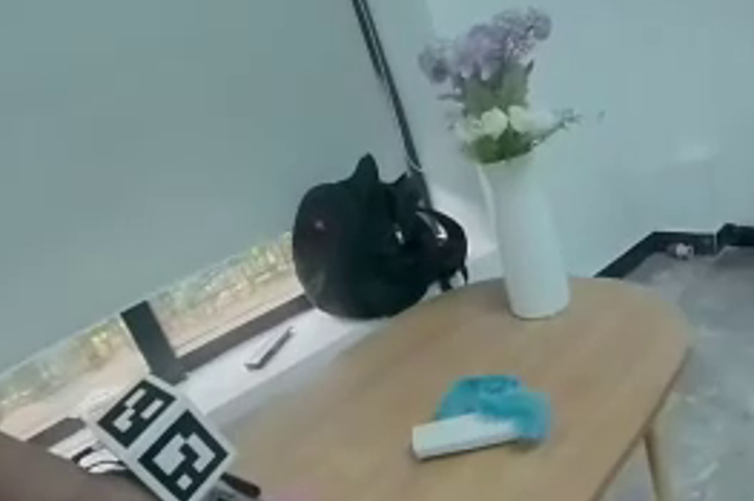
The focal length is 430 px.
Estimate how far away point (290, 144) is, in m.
1.107
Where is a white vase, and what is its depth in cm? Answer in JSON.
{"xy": [514, 187], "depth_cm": 57.1}
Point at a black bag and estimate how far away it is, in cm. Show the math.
Position in the image: (374, 247)
Endpoints: (301, 285), (429, 208)
Apparent size = sqrt((429 - 301)^2 + (285 - 208)^2) = 149 px
True size ≈ 36.1 cm
Distance from the camera = focal length * true size / apparent size = 430 * 36.1 / 149 = 104.2 cm
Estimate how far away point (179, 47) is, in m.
0.910
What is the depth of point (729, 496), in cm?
66.3
